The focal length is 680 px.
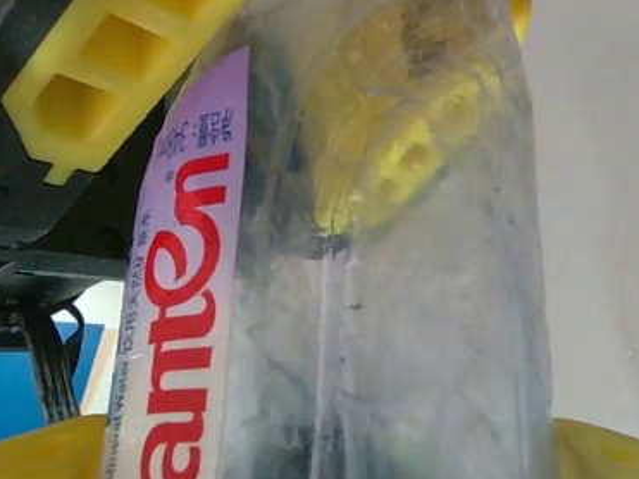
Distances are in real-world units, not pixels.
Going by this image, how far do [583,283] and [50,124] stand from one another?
402mm

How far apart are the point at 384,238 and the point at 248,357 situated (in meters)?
0.02

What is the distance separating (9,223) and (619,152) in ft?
1.32

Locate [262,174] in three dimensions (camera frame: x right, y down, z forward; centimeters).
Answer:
(-0.6, -0.7, 7.5)

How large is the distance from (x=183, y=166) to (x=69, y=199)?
0.103 feet

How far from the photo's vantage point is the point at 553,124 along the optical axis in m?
0.46

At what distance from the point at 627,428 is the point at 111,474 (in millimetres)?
396

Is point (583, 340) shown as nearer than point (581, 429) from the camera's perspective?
No

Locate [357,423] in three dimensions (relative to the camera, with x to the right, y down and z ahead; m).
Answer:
(0.004, 0.018, 0.068)

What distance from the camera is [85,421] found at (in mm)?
89

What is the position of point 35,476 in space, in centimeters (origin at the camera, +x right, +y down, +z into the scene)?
(-3.1, 2.5, 7.4)

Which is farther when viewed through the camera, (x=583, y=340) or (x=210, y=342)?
(x=583, y=340)

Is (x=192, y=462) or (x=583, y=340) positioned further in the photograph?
(x=583, y=340)

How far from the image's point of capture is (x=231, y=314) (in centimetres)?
7.1

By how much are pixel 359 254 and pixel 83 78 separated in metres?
0.04

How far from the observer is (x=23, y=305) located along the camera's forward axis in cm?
16.7

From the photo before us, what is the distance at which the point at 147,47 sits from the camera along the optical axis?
87 millimetres

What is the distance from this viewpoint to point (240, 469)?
2.56 inches

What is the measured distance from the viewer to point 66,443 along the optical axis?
0.08 m

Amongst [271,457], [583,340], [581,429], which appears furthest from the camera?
[583,340]

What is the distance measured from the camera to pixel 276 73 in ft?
0.27

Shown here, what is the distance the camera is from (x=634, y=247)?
1.342 feet

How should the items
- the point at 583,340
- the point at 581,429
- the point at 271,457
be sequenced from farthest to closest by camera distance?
the point at 583,340 > the point at 581,429 > the point at 271,457
